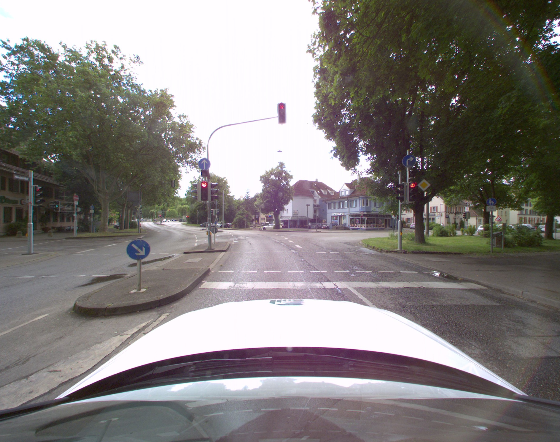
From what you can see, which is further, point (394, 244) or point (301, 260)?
point (394, 244)

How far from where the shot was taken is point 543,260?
350 inches

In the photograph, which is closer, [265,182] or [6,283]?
[6,283]

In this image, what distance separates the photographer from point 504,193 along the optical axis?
2283cm

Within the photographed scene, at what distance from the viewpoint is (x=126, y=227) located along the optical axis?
38.8m

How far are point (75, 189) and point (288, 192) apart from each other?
29075 mm

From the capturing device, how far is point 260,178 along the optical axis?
3582 centimetres

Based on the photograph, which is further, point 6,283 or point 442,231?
point 442,231

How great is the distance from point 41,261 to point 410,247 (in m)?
17.5

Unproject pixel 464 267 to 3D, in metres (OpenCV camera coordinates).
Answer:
(5.98, 1.56, 6.94)

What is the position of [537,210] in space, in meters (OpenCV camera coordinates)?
(21.56, -0.78, 17.83)

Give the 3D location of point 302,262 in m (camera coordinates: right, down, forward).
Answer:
(0.66, 1.53, 7.51)

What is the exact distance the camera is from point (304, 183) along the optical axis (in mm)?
63160

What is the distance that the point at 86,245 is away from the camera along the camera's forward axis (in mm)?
14823

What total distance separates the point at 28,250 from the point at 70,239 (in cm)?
784

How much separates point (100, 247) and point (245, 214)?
27.9 meters

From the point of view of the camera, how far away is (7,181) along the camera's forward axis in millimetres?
21095

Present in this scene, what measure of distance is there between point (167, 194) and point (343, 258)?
41.2 metres

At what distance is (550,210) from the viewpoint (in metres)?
17.1

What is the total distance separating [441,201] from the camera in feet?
166

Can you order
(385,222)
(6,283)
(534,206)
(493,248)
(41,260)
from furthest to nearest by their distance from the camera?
(385,222)
(534,206)
(493,248)
(41,260)
(6,283)

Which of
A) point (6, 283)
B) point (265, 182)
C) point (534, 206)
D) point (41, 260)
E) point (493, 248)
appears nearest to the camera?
point (6, 283)

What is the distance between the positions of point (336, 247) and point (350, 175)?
885cm
